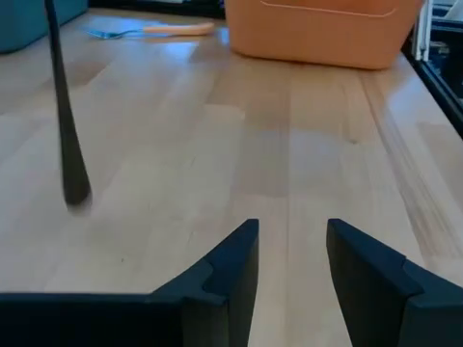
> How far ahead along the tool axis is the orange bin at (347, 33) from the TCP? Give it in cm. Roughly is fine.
34 centimetres
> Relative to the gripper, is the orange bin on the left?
nope
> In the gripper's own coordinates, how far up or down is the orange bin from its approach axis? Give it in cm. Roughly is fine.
up: 9 centimetres
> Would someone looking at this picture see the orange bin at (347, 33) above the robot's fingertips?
yep
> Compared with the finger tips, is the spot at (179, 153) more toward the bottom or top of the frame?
top
